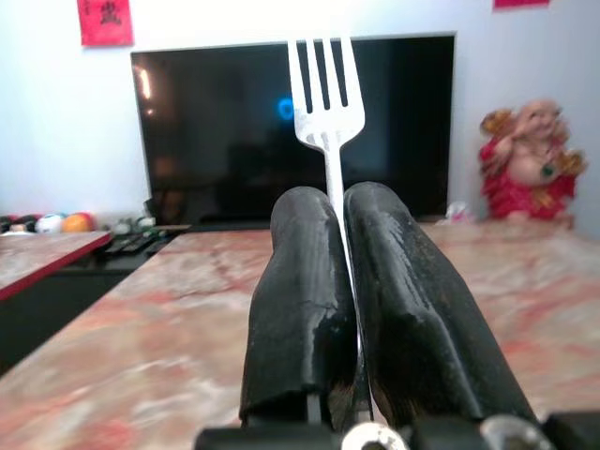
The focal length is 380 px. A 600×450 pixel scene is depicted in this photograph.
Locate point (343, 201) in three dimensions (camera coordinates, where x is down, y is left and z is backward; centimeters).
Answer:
(-0.5, -1.1, -9.6)

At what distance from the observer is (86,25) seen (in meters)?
1.364

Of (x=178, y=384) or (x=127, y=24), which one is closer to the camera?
(x=178, y=384)

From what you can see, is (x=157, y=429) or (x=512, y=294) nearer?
(x=157, y=429)

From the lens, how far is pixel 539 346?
40.6 cm

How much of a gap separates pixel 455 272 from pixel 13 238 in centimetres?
118.2

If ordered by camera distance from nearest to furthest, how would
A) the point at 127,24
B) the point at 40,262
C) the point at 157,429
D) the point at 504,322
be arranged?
the point at 157,429, the point at 504,322, the point at 40,262, the point at 127,24

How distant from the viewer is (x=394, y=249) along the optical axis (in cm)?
6.8

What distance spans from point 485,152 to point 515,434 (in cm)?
139.6

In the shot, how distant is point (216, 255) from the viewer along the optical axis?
2.491ft

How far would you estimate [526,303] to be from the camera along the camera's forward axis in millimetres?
499

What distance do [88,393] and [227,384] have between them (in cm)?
13.5

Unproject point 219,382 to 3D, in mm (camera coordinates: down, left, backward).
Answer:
(160, 81, -373)

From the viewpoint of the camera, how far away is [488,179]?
4.286ft

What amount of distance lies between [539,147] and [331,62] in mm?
1355

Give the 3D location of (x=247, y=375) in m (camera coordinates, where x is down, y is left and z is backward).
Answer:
(0.027, 0.010, -0.066)

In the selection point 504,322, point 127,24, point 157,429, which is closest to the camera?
point 157,429

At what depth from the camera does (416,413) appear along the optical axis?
0.069 m

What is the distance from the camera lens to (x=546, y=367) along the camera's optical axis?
1.212ft

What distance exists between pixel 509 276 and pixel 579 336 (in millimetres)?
169

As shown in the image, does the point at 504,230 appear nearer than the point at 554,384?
No

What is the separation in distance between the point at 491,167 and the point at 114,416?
1.293 m

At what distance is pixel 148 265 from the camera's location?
718 millimetres
